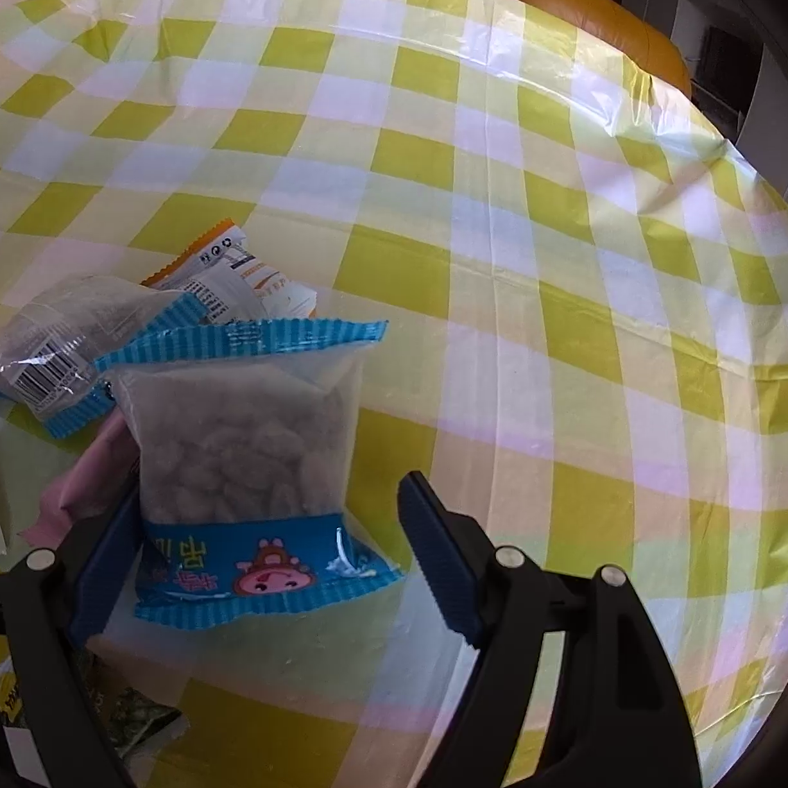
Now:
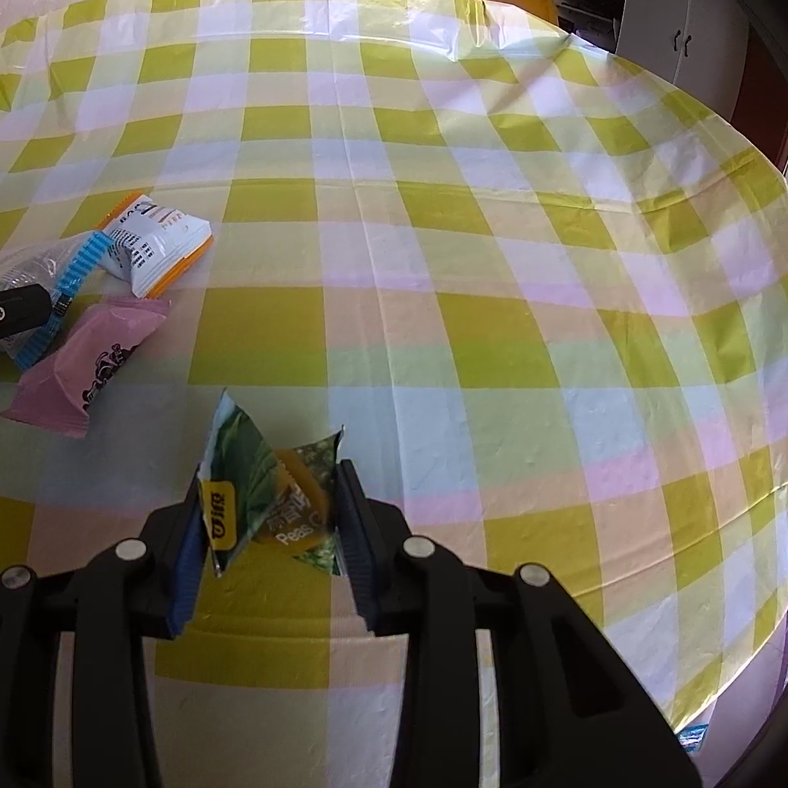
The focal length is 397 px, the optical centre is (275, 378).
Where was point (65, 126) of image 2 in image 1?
[165, 95]
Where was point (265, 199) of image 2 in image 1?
[389, 268]
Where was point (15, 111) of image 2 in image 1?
[114, 64]
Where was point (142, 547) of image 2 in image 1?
on the gripper
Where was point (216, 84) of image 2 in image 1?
[351, 90]
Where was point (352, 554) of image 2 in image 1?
on the gripper
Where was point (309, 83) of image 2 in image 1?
[457, 119]
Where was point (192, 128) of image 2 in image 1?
[313, 138]
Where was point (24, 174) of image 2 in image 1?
[106, 143]
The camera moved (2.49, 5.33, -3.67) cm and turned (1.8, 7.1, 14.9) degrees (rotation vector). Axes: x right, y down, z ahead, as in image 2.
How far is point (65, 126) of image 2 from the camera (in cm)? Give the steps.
Same point in image 1: (165, 95)
Lens distortion: too large to triangulate
Depth ~ 29.6 cm
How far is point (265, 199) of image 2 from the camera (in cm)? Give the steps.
Same point in image 1: (389, 268)
Lens distortion: too large to triangulate
Depth ~ 23.1 cm
